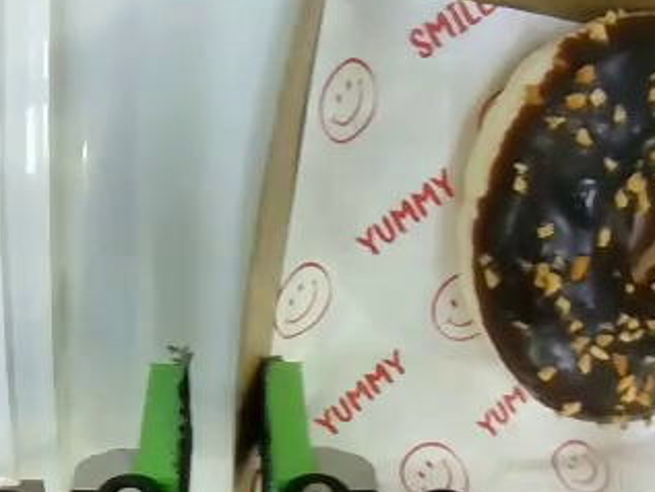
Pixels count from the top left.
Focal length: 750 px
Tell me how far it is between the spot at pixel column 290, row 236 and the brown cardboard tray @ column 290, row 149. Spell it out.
two centimetres
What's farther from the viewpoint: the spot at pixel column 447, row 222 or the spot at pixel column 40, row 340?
the spot at pixel column 447, row 222
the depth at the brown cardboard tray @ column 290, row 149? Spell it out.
fifteen centimetres
